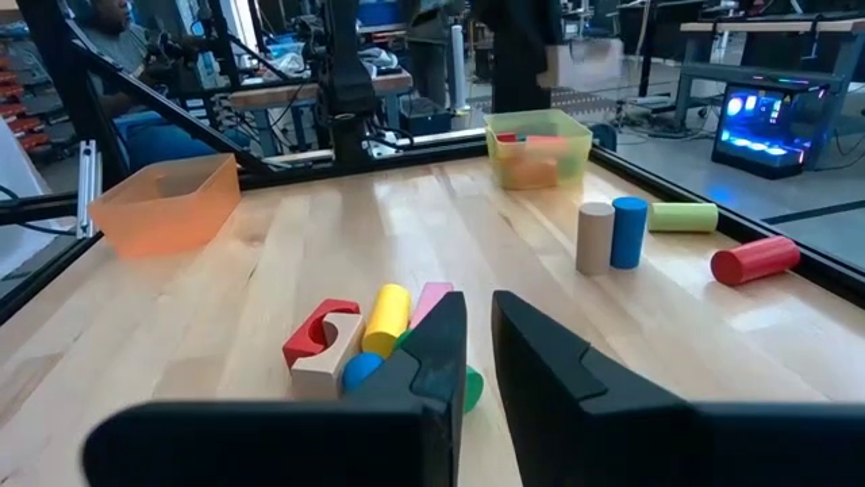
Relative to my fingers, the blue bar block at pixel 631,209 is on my right.
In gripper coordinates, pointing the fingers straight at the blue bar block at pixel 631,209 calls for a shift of 0.16 meters to the right and 0.05 meters down.
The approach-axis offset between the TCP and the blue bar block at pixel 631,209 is 0.27 meters.
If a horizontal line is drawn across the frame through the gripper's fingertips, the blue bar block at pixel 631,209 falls above it.
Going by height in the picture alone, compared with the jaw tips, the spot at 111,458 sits lower.
